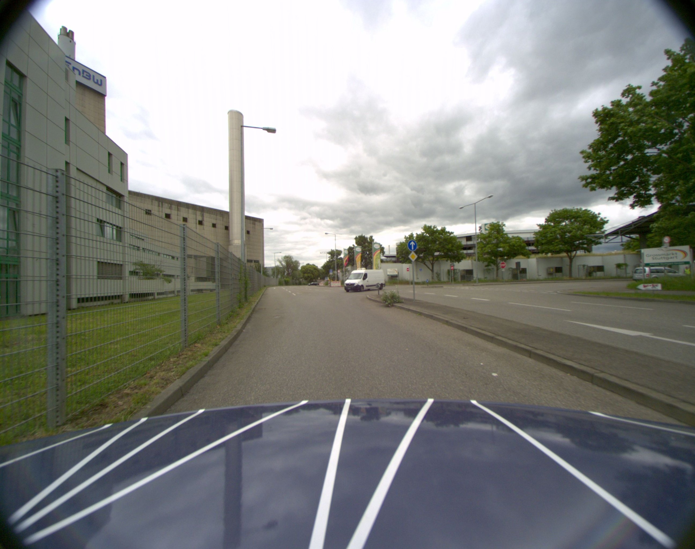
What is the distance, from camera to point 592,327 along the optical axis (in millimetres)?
6991

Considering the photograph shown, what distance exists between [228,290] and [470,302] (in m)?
12.7

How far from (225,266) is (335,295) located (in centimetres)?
1478

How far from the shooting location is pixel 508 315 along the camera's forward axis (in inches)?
375

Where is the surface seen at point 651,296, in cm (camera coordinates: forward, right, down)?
(1294, 1607, 104)

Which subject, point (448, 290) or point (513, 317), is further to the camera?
point (448, 290)

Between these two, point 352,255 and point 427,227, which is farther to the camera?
point 352,255

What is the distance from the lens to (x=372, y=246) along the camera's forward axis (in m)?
52.2

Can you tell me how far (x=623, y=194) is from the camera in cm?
1456

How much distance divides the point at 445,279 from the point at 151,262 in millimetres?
48229

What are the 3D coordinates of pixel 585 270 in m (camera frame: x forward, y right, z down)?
(45.69, 44.26, -1.20)

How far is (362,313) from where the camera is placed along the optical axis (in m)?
11.2

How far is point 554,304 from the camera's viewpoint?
488 inches

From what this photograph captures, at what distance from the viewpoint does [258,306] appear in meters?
15.2

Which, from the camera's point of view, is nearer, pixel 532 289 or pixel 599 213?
pixel 532 289

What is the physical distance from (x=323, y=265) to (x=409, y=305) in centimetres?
5540

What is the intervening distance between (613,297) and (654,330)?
10.6m

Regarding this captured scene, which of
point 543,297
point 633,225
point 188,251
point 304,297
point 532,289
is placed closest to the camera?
point 188,251

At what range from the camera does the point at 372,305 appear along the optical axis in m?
14.2

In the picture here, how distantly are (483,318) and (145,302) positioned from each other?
32.5 ft

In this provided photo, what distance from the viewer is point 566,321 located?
26.3 feet

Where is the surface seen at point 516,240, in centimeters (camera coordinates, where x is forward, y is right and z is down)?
(4187, 2876, -633)

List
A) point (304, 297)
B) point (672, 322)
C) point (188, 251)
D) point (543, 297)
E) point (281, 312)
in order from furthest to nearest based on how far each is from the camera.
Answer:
1. point (304, 297)
2. point (543, 297)
3. point (281, 312)
4. point (672, 322)
5. point (188, 251)
